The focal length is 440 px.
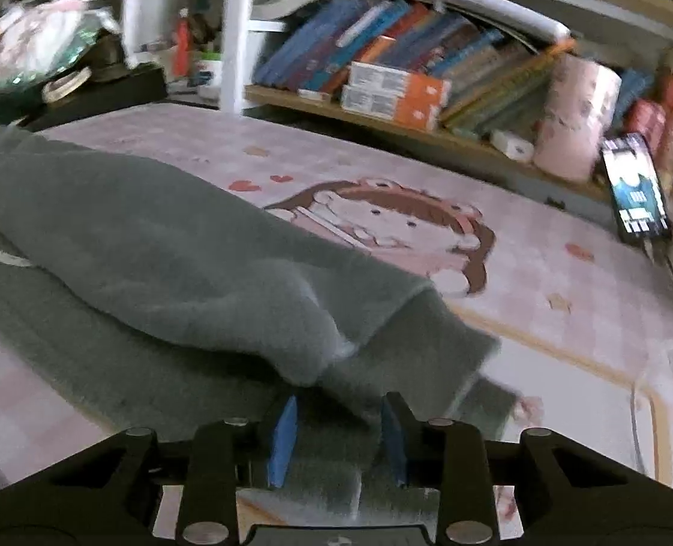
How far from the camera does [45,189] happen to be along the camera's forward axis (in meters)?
0.285

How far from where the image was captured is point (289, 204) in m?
0.430

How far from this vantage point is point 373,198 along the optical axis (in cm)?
47.1

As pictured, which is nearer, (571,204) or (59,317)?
(59,317)

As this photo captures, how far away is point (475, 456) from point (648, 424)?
0.236 meters

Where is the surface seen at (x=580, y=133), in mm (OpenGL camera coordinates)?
(315, 185, -500)

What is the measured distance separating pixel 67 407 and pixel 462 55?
66.1cm

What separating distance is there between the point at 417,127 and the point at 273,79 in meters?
0.311

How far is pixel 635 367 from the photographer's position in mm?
274

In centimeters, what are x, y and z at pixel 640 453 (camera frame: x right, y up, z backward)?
(18.0, -10.3, -20.3)

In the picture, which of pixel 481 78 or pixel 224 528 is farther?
pixel 481 78

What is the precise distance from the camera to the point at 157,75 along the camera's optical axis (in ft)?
2.707

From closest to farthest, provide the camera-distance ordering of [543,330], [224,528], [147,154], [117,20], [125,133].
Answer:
[224,528], [543,330], [147,154], [125,133], [117,20]

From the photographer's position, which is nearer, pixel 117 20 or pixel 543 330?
pixel 543 330

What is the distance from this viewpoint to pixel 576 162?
1.706ft

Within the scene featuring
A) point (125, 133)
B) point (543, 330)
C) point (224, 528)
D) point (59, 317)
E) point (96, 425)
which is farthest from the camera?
point (125, 133)

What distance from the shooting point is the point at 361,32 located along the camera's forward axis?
0.666m

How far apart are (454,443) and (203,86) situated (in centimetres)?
90.3

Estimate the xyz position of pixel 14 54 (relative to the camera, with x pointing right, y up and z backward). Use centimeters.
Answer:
(-61.0, 42.9, -61.5)

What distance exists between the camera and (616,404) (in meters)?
0.238

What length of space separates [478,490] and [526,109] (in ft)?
2.138

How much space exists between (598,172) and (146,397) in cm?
61.4

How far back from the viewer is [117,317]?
0.764ft
